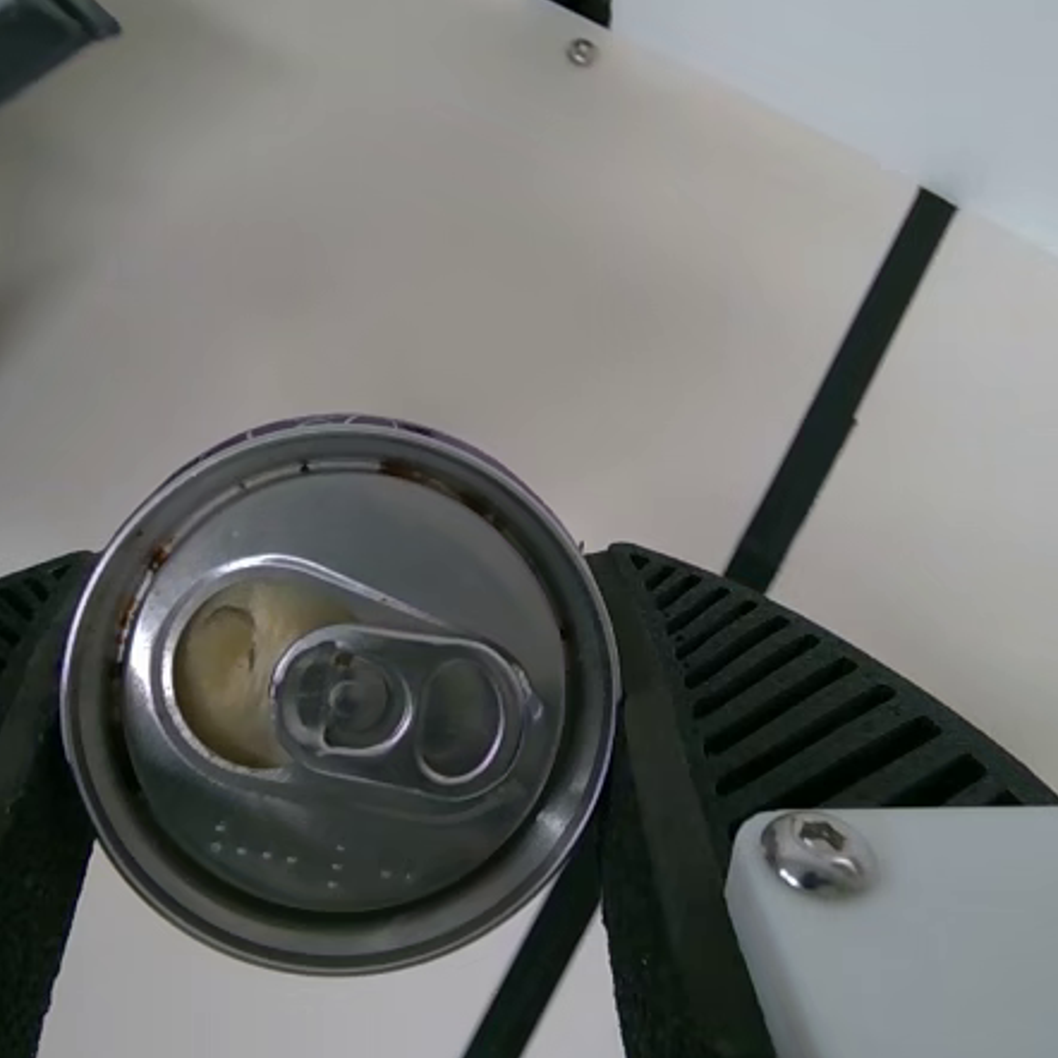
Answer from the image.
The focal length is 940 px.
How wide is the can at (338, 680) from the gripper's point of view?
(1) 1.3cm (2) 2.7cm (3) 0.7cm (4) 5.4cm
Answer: (4) 5.4cm
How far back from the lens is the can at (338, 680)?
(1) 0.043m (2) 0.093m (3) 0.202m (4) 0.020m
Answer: (2) 0.093m
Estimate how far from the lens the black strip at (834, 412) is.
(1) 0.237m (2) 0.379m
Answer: (2) 0.379m
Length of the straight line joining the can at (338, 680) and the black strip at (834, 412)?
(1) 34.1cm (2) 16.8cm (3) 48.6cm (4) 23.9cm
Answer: (1) 34.1cm
